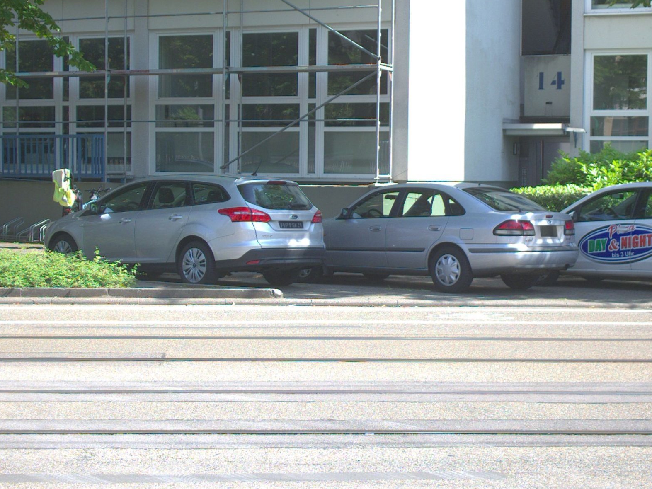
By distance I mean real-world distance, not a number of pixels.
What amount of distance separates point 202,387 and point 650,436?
10.2 feet

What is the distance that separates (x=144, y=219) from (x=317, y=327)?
558 centimetres

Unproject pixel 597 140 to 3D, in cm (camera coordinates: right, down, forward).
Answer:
(611, -232, 3203)

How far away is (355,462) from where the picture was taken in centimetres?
755

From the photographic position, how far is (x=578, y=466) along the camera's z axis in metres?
7.54

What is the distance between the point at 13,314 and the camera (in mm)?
14994

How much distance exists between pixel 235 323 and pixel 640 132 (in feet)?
74.2

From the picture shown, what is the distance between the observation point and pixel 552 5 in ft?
118

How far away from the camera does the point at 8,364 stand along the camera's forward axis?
36.3ft

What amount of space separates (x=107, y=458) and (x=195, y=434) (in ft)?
2.63

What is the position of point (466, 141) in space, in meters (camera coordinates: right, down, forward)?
(2.84, -2.07, 28.76)

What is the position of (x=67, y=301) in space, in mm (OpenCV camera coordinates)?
(-2991, 656, 16361)

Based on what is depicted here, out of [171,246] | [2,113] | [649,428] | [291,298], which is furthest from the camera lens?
[2,113]

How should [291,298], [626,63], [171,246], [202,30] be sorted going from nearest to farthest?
[291,298], [171,246], [202,30], [626,63]

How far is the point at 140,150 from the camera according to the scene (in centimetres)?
2832

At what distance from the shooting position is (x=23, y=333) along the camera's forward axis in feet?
42.5

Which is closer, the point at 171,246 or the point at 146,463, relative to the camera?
the point at 146,463

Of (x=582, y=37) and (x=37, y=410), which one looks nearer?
(x=37, y=410)

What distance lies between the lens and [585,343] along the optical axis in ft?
42.2

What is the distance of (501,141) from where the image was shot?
102 feet

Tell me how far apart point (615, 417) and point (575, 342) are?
12.3 feet

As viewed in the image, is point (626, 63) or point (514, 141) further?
point (626, 63)

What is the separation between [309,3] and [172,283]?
10418 mm
